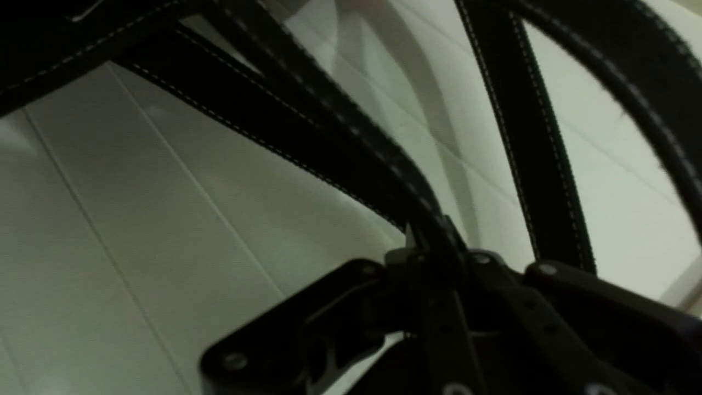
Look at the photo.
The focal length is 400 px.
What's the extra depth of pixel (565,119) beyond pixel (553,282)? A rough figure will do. The gap is 0.20 m.
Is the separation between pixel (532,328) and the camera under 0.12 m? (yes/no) yes
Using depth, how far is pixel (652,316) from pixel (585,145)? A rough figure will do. 0.24 m
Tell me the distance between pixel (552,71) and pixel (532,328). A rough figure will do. It's about 0.30 m.
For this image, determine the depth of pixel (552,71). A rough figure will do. Estimated at 0.32 m.
